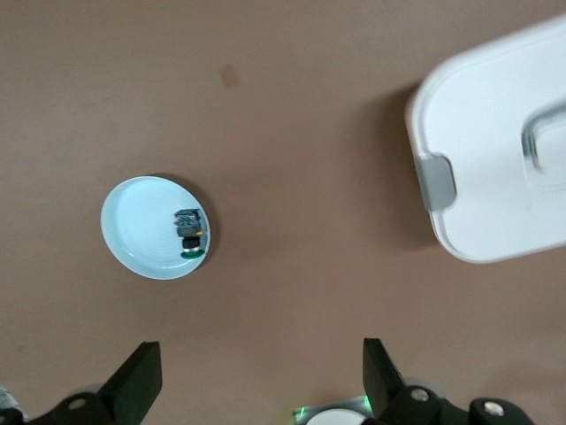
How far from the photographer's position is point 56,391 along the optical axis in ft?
2.380

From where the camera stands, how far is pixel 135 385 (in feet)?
0.410

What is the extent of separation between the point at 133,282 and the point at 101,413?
0.578 m

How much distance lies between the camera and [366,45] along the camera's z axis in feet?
1.561

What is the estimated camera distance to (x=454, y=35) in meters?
0.465

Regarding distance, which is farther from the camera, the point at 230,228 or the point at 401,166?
the point at 230,228

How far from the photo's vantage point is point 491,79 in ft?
1.132

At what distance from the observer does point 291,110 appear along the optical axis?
51.0 centimetres

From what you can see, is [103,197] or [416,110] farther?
[103,197]

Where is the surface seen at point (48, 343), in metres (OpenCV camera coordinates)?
(-0.479, 0.255, 0.685)

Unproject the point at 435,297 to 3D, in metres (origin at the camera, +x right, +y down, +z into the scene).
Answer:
(0.262, 0.142, 0.596)

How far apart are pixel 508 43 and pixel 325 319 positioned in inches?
19.00

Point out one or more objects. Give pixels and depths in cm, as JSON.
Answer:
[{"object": "blue plate", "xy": [142, 226], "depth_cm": 58.5}]

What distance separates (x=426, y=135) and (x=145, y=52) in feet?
1.340

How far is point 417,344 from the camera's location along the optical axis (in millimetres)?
629

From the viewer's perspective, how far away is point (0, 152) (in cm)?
56.1

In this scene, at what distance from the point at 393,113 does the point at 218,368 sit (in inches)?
22.31

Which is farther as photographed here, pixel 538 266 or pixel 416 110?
pixel 538 266
